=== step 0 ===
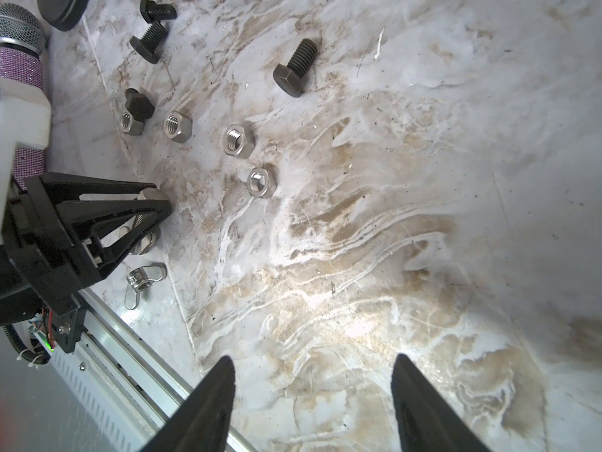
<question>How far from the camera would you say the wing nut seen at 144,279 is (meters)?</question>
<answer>0.265 m.</answer>
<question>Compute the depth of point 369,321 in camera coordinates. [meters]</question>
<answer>0.171 m.</answer>
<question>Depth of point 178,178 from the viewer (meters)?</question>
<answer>0.257 m.</answer>
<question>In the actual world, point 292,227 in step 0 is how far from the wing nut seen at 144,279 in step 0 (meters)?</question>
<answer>0.172 m.</answer>
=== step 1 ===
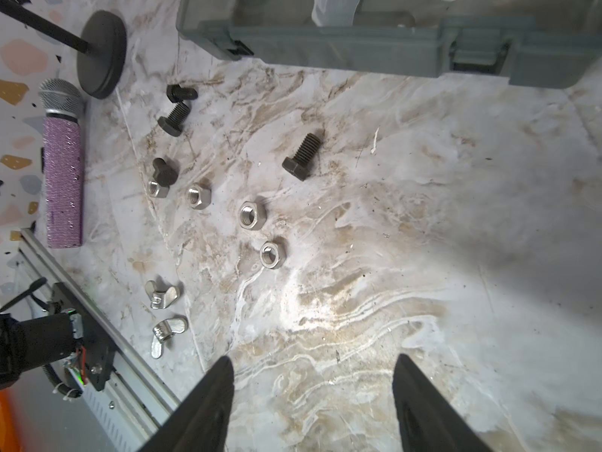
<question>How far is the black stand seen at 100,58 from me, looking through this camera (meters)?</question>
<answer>0.369 m.</answer>
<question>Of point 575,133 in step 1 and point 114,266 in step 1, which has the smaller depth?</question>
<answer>Point 575,133 in step 1.</answer>
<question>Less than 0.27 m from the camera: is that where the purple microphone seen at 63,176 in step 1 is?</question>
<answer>No.</answer>
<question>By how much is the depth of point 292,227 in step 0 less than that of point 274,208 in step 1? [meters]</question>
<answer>0.036 m.</answer>
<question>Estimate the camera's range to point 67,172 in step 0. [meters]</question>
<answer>0.357 m.</answer>
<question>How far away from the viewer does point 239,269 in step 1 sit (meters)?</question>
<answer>0.255 m.</answer>
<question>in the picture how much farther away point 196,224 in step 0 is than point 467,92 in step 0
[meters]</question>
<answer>0.103 m.</answer>
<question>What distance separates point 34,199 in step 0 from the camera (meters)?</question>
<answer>0.190 m.</answer>
